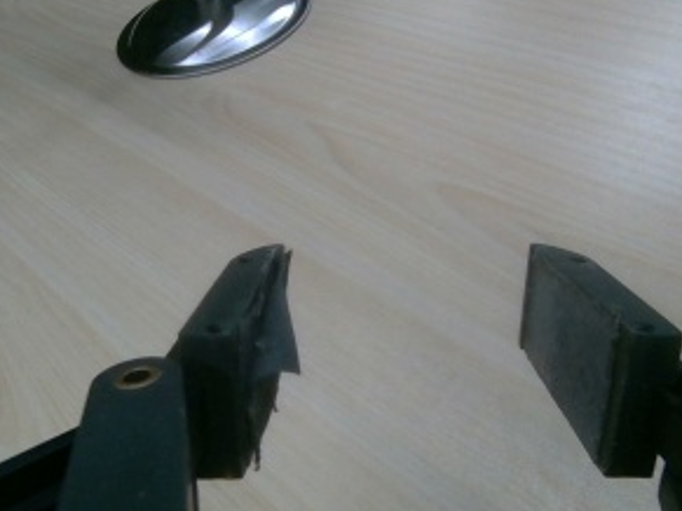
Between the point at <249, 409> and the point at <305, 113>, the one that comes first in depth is the point at <249, 409>.
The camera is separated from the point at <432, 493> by 160 millimeters.
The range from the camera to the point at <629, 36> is 279 millimeters.
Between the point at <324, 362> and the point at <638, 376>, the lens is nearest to the point at <638, 376>.
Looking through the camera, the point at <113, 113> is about 326 millimeters away.
